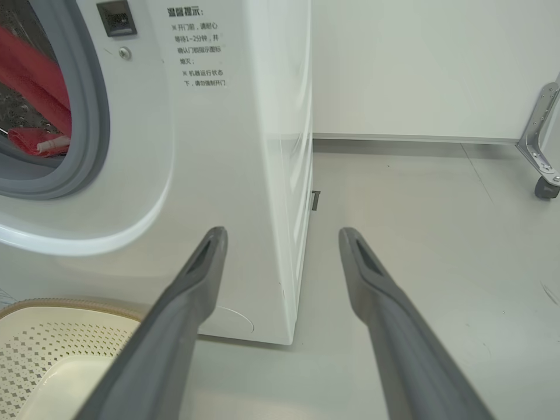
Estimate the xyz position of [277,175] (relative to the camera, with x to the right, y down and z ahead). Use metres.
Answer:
(-0.002, -0.033, 0.268)

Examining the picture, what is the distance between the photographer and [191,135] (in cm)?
22.3

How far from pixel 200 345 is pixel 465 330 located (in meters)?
0.45

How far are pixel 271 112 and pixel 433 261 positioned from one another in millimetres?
518

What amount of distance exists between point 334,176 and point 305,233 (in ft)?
0.89

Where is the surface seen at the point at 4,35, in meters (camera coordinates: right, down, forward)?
(-0.265, -0.169, 0.266)

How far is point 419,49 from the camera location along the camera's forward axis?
0.69 meters

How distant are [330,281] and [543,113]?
69.9 centimetres

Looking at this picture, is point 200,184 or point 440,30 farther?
point 440,30

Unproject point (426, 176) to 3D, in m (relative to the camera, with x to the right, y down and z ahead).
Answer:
(0.408, -0.094, 0.819)

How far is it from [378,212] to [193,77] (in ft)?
2.00

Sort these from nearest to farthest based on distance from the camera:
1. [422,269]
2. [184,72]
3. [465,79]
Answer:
[184,72], [422,269], [465,79]

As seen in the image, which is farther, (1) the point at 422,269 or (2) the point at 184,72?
(1) the point at 422,269

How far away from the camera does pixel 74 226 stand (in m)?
0.34

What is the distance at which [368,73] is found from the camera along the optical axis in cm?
74.0

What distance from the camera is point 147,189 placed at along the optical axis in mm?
288

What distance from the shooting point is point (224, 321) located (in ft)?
1.37

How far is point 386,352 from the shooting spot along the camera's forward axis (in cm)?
7.0

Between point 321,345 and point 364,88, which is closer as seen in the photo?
point 321,345

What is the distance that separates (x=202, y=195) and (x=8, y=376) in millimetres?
445

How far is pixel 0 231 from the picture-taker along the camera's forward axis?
0.36m

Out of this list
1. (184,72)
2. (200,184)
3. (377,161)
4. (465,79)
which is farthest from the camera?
(377,161)

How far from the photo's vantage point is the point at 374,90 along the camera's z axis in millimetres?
764
